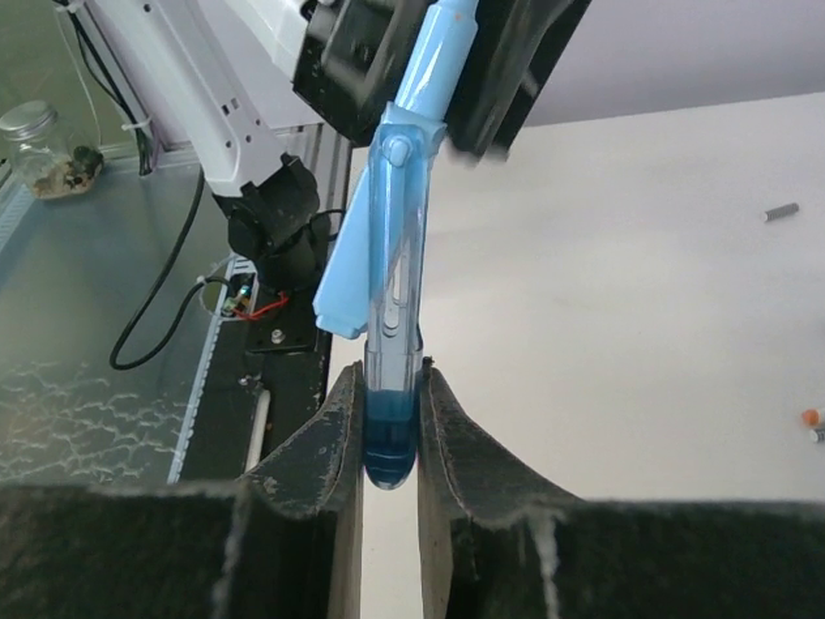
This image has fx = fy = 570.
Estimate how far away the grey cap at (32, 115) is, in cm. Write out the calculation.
Real size ≈ 6.9 cm
Endpoints: (4, 135), (49, 104)
Apparent size = √((49 − 4)² + (135 − 104)²) = 55 px
Depth = focal length × real size ÷ apparent size = 570 × 6.9 ÷ 55 = 71.5 cm
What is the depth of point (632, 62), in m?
0.738
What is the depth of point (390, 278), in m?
0.113
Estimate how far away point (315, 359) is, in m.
0.547
